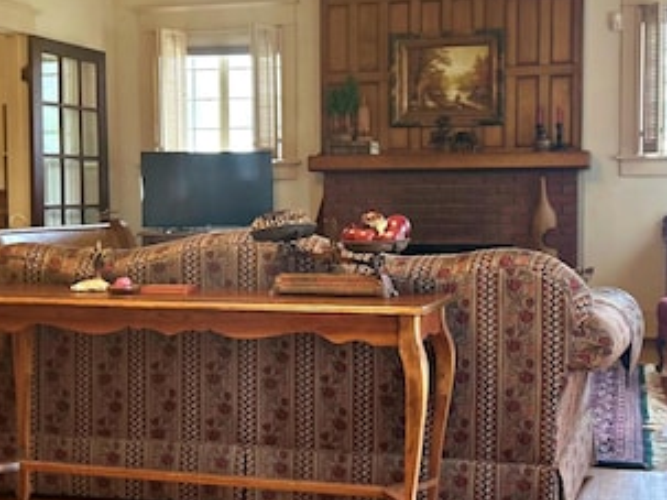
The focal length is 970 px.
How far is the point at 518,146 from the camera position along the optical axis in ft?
24.5

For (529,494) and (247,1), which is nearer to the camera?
(529,494)

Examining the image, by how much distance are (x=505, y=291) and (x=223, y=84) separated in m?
5.63

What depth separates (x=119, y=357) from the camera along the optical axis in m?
3.44

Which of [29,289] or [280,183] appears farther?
[280,183]

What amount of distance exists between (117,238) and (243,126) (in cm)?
229

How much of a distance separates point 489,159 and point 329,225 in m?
1.39

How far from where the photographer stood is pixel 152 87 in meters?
8.34

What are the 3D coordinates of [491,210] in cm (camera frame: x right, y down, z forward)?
(122, -30, 737)

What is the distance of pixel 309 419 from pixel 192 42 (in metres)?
5.66

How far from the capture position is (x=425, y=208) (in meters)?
7.53

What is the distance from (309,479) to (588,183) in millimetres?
4788

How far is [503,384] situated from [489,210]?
4411 millimetres

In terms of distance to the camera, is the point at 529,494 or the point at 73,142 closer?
the point at 529,494

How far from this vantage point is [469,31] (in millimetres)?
7480

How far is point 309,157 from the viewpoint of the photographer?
783 cm

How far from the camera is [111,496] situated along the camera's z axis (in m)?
3.52

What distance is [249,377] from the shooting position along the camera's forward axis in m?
3.30

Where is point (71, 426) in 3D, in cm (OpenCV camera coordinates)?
(-95, 64, 352)

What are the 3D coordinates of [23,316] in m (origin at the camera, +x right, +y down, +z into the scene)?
(-1.00, 0.21, 3.14)

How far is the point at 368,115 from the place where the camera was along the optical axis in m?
7.75
